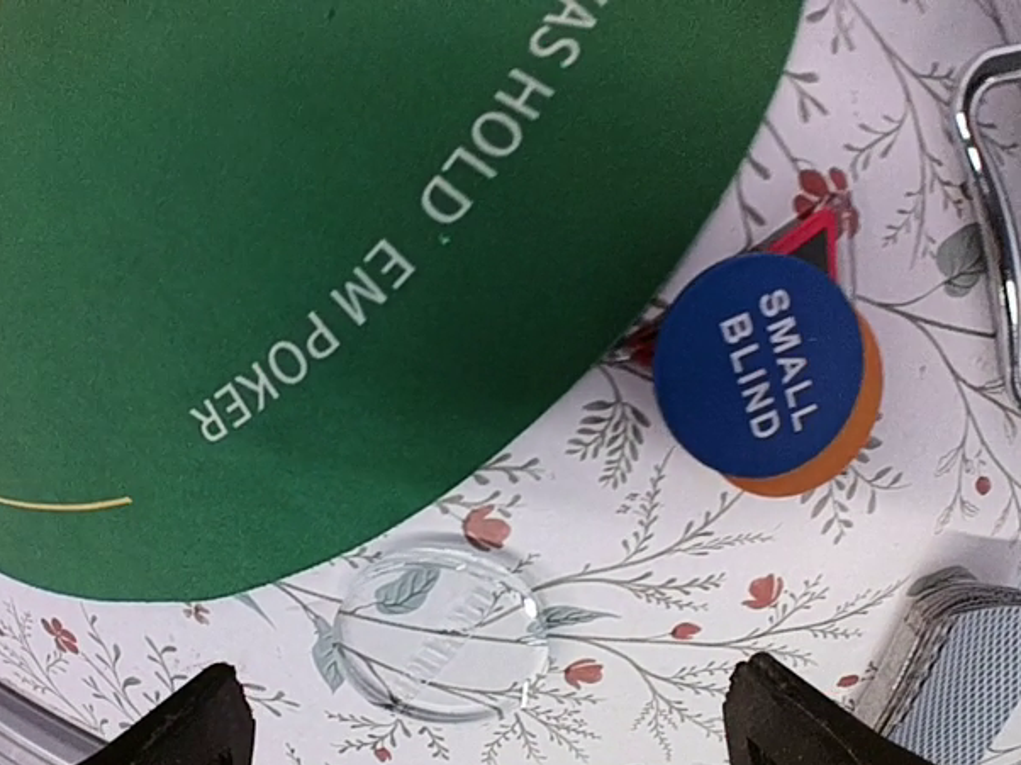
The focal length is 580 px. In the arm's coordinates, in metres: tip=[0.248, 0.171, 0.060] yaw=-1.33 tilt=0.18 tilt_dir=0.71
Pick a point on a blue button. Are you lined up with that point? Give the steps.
Blue button: at (758, 343)
Spot straight below the gripper: (504, 552)
Offset right in the image ≈ 0.052 m
Offset up in the image ≈ 0.057 m
Image right, in the arm's axes = (cos(yaw), sin(yaw)) = (cos(-1.33), sin(-1.33)) = (0.238, -0.971)
Image up, in the arm's axes = (-sin(yaw), cos(yaw)) = (0.971, 0.238)
Move = offset right * image right + offset up * image up = 0.052 * (0.238, -0.971) + 0.057 * (0.971, 0.238) = (0.068, -0.037) m
Goal = tip + move = (0.248, 0.171) + (0.068, -0.037) = (0.316, 0.134) m
Distance to move = sqrt(0.068^2 + (-0.037)^2) = 0.077 m
Lined up (within 0.02 m)? 0.077 >= 0.02, so no
